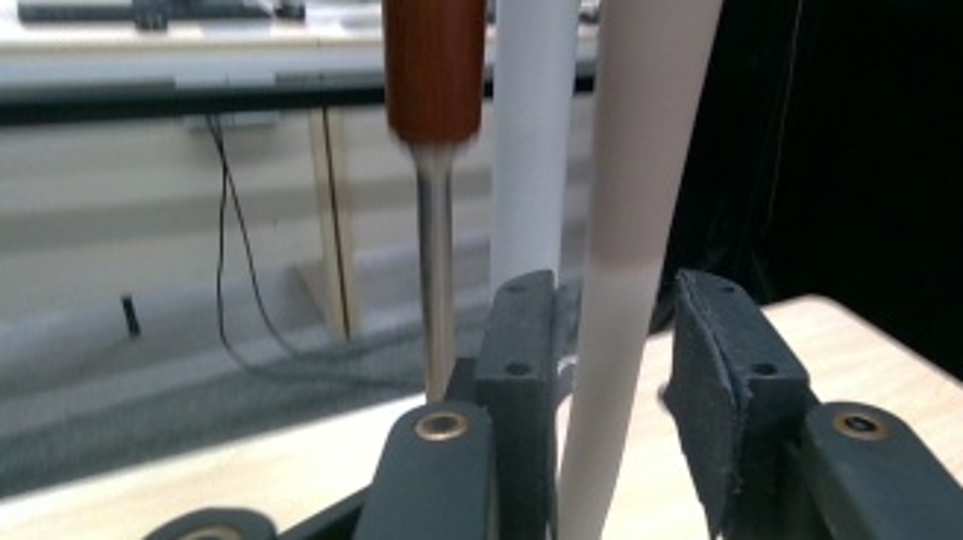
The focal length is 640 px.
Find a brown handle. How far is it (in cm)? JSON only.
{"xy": [418, 104], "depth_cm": 11.4}
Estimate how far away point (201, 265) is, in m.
1.33
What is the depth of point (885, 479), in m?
0.06
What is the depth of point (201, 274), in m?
1.33
